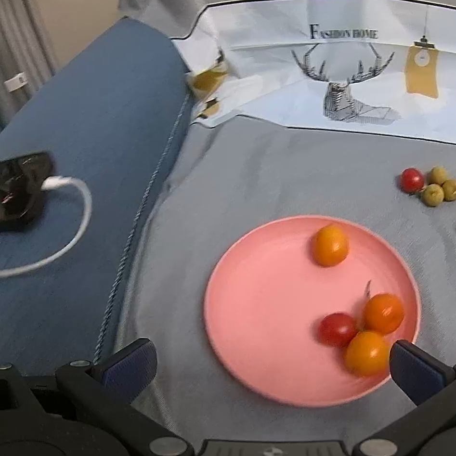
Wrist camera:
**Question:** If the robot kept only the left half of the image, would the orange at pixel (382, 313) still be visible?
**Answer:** no

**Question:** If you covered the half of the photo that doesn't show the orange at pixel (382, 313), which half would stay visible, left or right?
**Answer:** right

